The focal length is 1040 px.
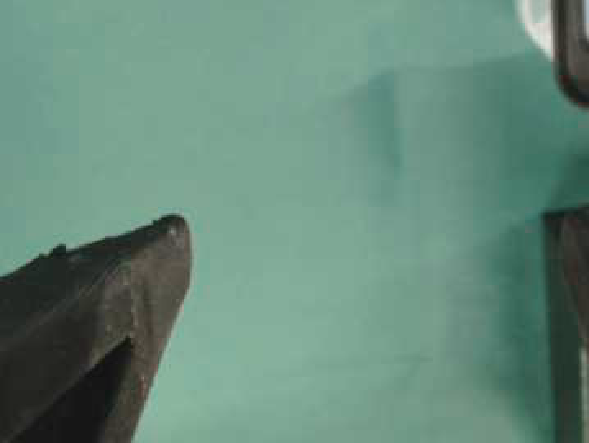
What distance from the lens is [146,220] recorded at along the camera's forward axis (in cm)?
41.5

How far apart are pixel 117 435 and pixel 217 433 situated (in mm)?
331

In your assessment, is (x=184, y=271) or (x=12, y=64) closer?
(x=184, y=271)

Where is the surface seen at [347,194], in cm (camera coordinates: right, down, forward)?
(2.1, -1.1, 41.6)

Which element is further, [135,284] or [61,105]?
[61,105]

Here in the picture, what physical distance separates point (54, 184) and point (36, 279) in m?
0.28

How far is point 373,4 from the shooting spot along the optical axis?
38.2 centimetres

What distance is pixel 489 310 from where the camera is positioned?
0.45 metres

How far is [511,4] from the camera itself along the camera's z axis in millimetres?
386

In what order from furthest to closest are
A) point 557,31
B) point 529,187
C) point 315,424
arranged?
point 315,424 → point 529,187 → point 557,31

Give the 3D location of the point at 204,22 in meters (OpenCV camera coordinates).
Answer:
(-0.033, -0.072, 0.380)

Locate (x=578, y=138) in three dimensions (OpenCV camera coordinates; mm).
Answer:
(114, -33, 413)

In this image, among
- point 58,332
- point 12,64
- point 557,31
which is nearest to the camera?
point 58,332

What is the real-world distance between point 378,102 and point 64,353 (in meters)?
0.29

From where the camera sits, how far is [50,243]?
416 mm

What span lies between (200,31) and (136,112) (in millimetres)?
39

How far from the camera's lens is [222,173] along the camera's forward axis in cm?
40.7

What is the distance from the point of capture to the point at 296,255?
0.43m

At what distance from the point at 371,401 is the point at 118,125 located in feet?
0.55

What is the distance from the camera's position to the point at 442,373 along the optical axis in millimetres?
459

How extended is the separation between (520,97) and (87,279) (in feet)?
0.99

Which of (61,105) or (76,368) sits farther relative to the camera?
(61,105)

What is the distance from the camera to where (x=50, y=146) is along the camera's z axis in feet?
1.30
